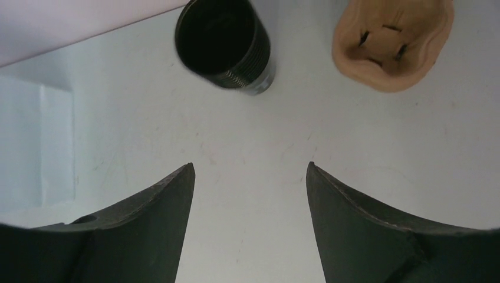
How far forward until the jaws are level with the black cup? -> 0.177 m
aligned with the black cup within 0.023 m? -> no
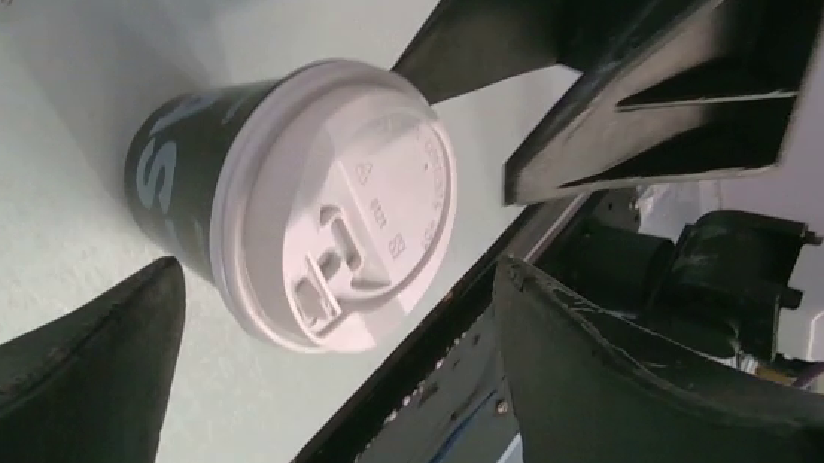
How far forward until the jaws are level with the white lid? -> 0.023 m
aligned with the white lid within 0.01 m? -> no
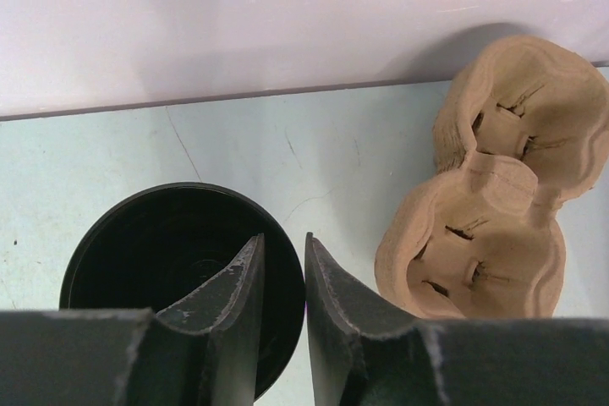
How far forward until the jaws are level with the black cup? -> 0.017 m
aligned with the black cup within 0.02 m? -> no
